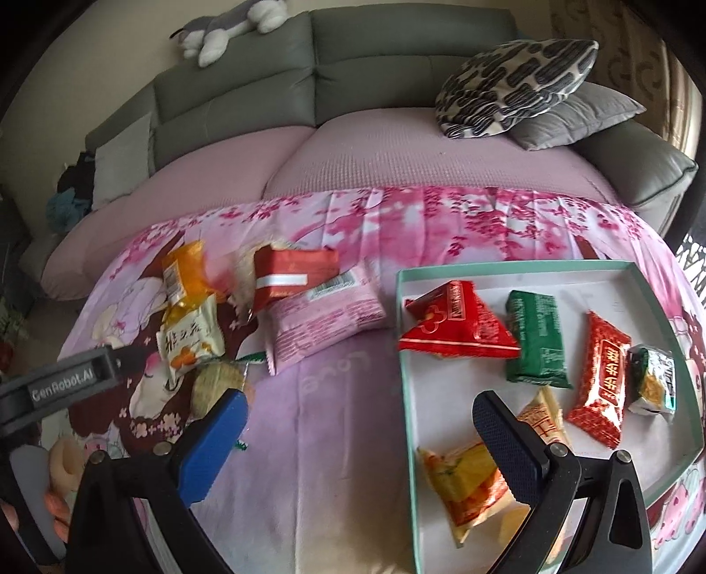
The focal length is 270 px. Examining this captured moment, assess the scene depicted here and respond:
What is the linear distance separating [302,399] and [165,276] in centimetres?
20.6

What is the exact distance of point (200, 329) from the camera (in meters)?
0.22

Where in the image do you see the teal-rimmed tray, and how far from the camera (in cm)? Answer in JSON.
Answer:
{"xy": [450, 403], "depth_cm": 17.1}

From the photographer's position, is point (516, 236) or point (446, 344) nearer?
point (446, 344)

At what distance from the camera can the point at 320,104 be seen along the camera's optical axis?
0.72 metres

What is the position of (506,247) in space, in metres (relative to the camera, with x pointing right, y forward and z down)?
(0.159, 0.253, -0.068)

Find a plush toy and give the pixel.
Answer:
(229,27)

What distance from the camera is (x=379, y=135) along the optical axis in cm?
46.7

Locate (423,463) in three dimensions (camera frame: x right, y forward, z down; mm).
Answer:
(37, 135, 87)

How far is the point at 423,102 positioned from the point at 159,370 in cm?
92.8

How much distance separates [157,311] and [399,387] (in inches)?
11.25

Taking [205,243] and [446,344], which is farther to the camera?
[205,243]

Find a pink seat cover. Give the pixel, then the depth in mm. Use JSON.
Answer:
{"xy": [396, 155], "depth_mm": 406}

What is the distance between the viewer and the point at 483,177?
35.1cm

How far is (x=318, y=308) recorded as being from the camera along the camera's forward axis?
7.59 inches

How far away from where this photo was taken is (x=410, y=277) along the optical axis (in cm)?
21.4

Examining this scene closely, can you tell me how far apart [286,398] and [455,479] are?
0.431 ft

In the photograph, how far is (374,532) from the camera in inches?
5.01

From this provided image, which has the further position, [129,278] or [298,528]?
[129,278]

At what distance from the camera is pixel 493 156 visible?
1.230ft
